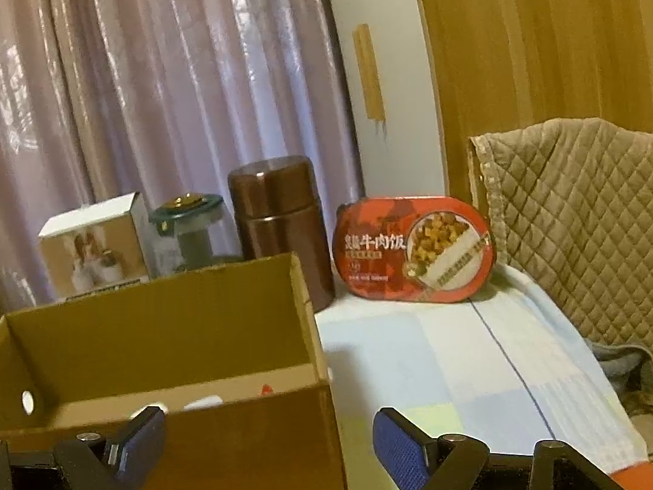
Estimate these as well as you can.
what depth is the quilted beige cover at column 584, row 196 at
I need it in centimetres. Tell me briefly.

Looks like 53.5 cm.

Quick check: width of the red ready-meal tray at column 396, row 248 in centimetres? Tell me briefly.

Something like 12.9 cm.

Estimate depth: the red ready-meal tray at column 396, row 248. I need it in centimetres. Tell me briefly.

Roughly 54.2 cm from the viewpoint.

